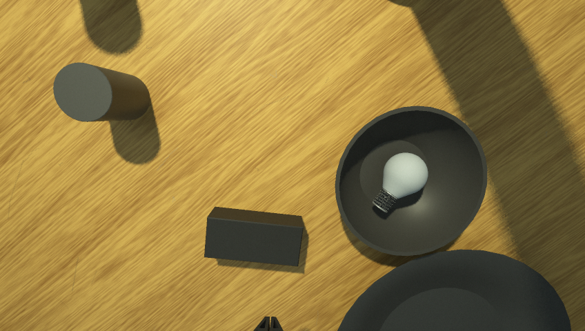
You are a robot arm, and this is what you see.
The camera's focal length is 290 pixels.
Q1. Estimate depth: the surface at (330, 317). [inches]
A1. 10.2

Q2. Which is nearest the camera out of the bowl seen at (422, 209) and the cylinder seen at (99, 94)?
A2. cylinder

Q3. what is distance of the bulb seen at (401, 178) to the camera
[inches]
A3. 8.0

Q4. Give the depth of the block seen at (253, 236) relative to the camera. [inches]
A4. 8.5

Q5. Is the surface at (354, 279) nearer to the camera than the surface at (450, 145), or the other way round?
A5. surface at (450, 145)

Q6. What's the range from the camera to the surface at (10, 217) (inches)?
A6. 9.2

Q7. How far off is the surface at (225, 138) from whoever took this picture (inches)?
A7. 9.0

